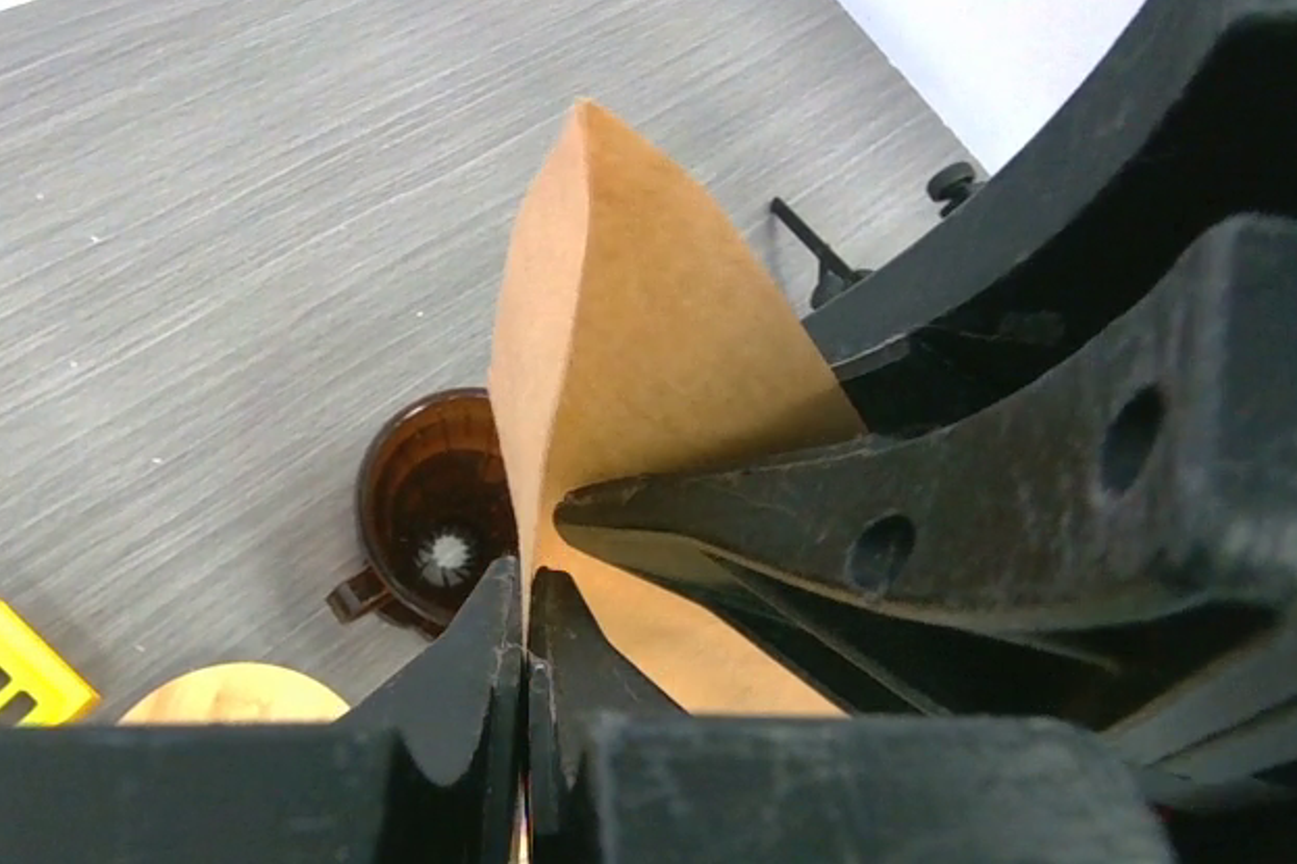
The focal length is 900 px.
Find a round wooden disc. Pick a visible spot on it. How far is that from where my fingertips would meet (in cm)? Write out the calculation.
Where the fingertips would meet: pixel (525, 586), depth ≈ 14.9 cm
Round wooden disc: pixel (232, 692), depth ≈ 37.7 cm
Ahead = object depth − fingertip depth = 37.7 − 14.9 = 22.8 cm
Right of the fingertips ≈ -12.7 cm
Down from the fingertips ≈ 7.2 cm
Straight-line distance = √(ahead² + right² + down²) = √(22.8² + (-12.7)² + 7.2²) = 27.1 cm
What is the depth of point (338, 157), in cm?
50.8
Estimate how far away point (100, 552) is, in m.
0.408
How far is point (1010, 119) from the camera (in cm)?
63.8
